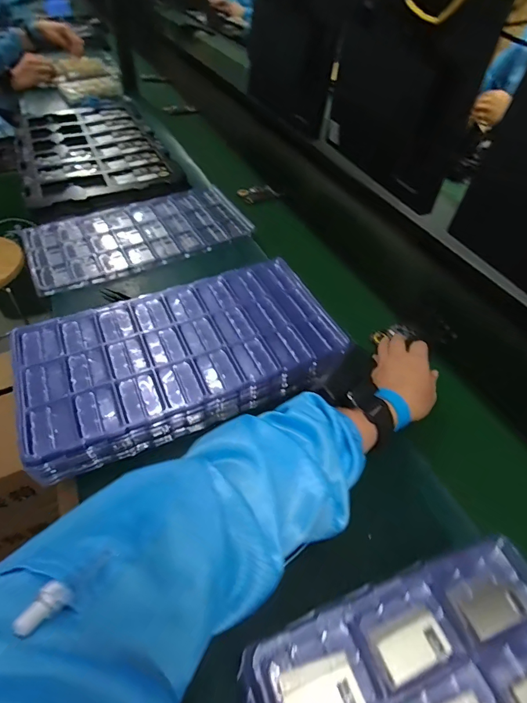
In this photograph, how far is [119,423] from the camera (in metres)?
0.419

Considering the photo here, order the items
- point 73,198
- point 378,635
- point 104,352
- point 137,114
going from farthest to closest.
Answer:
point 137,114 > point 73,198 > point 104,352 > point 378,635

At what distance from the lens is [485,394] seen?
0.619m

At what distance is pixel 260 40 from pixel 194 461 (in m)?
1.132

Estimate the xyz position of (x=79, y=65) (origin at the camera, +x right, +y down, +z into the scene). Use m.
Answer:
(-0.731, -1.132, 1.574)

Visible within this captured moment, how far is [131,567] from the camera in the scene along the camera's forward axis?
20.0 centimetres

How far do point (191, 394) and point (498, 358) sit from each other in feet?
1.562

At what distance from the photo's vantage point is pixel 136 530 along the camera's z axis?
0.728 feet

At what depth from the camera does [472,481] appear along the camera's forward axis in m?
0.601

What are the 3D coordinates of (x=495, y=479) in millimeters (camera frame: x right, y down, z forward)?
(339, 186, 580)

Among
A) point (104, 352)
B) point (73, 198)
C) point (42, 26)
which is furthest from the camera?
point (42, 26)

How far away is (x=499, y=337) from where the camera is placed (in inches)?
24.29

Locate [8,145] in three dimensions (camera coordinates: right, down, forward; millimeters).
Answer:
(-777, -628, 1211)

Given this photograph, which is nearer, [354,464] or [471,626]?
[471,626]

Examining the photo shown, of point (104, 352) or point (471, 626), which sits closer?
point (471, 626)

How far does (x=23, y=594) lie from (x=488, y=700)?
0.866 feet

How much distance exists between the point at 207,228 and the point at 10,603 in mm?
685

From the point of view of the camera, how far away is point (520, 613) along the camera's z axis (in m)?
0.265

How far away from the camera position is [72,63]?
1556 mm

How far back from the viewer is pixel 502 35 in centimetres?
54.6

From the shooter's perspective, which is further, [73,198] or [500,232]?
[73,198]

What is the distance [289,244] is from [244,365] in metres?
0.355

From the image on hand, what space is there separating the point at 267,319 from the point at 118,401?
0.716ft
